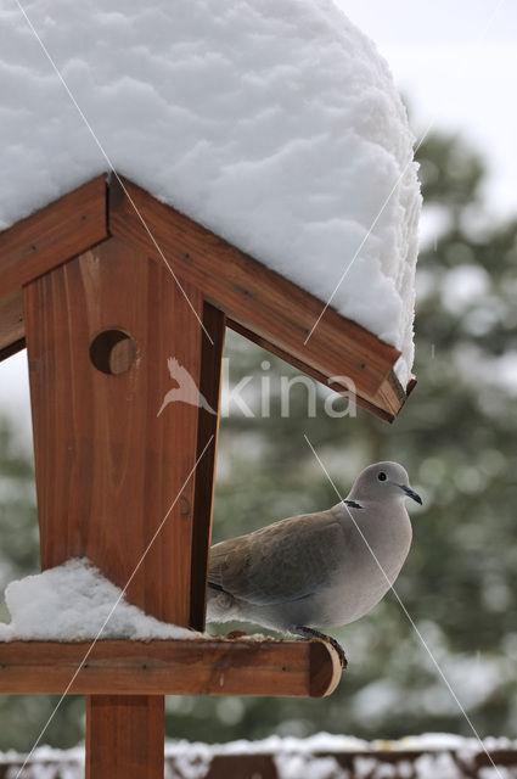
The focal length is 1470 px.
What's the range from the camera to the collared dove in inches?
The depth is 44.7 inches.
At what distance from the camera does the point at <366, 337> appear in inches?
About 38.6 inches from the camera.
Not the pixel distance, the real one: how far is the point at <248, 295> from the collared dove seen at <316, 560> in inches?
Looks like 9.5 inches.
The point at <290, 218> is how far from the point at <366, 337> in inches?
~3.8 inches
Estimate the camera's range to the point at <248, 295>. (Unit: inches)
39.5 inches from the camera.
I want to know how far the point at <133, 500> is from the camera. (Unit: inches)
Roughly 40.8 inches.
I want to know how far the point at <290, 218> is from the camera. (Unit: inches)
About 39.1 inches.
